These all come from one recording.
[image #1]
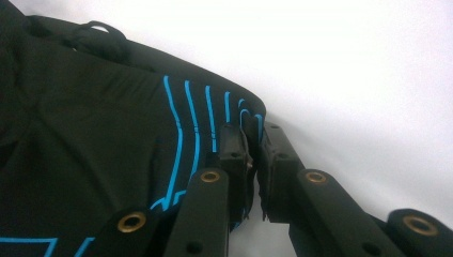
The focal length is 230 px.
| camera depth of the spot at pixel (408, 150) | 12.6 cm |
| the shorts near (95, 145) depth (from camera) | 17.1 cm |
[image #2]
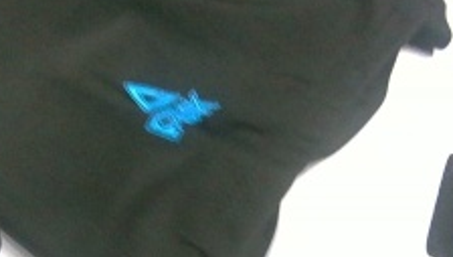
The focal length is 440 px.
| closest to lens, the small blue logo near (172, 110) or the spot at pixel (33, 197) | the spot at pixel (33, 197) |
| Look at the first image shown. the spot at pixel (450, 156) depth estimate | 12.1 cm |
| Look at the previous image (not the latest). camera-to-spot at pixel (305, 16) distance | 18.7 cm |
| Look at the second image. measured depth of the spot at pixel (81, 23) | 17.5 cm |
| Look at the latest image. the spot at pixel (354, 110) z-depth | 19.2 cm |
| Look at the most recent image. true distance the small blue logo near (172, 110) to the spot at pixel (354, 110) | 8.0 cm |
